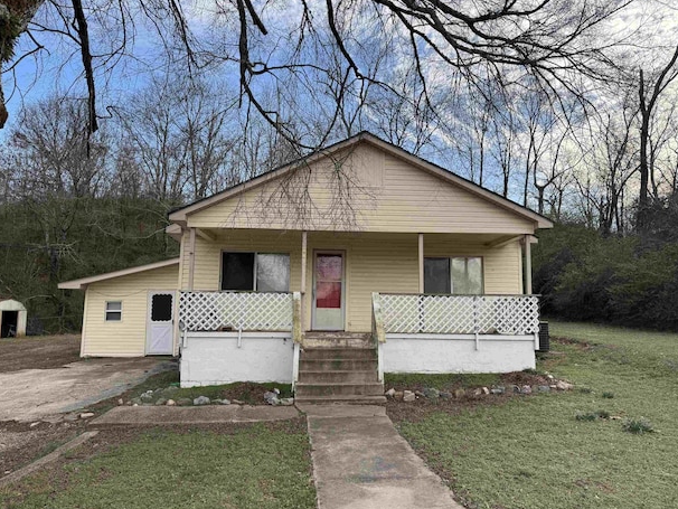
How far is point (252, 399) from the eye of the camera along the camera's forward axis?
7980 mm

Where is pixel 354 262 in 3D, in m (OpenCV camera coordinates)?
(0.40, 0.21, 11.65)

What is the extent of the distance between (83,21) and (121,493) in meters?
4.29

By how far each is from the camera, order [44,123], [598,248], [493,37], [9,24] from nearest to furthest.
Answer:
[9,24]
[493,37]
[44,123]
[598,248]

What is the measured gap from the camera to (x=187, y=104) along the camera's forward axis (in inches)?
172

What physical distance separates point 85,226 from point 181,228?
2033 cm

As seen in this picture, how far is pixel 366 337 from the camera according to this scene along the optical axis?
993 cm

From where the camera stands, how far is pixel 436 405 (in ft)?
25.2

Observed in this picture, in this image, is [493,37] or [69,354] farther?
[69,354]

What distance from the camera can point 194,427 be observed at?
6178 millimetres

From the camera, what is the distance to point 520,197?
97.1ft

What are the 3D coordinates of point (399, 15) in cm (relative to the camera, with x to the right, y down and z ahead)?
(58, -227, 414)

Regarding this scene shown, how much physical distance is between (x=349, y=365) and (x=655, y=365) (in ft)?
22.8

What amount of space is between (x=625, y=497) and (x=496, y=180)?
6.01m

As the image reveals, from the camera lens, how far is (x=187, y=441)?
5.54m

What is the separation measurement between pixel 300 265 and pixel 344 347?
3169mm

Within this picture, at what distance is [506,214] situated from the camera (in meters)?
10.6

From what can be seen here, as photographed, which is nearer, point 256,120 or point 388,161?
point 256,120

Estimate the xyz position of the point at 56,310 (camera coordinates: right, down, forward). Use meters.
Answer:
(-16.55, 3.28, 25.29)

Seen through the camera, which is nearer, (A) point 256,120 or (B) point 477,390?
(A) point 256,120

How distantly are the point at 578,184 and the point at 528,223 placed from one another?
22.1 metres

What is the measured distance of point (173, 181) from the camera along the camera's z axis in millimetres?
23038

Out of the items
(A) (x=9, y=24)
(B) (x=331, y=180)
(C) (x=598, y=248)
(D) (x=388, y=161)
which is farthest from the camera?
(C) (x=598, y=248)
